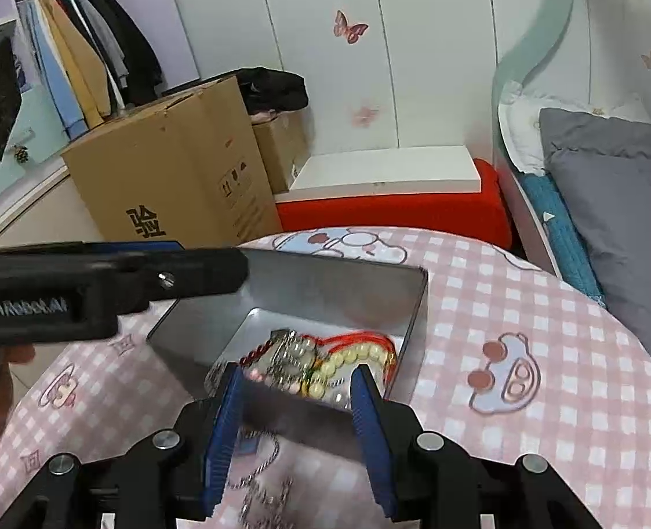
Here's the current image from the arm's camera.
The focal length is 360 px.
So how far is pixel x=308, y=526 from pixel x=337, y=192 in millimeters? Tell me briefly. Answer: Around 1079 mm, point to point.
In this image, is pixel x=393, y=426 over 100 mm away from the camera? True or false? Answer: False
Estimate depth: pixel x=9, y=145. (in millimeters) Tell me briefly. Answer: It's roughly 672 mm from the lens.
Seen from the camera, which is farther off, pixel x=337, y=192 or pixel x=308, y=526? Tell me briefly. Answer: Pixel x=337, y=192, I'd say.
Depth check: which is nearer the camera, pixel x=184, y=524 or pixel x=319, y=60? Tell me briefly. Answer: Pixel x=184, y=524 is closer.
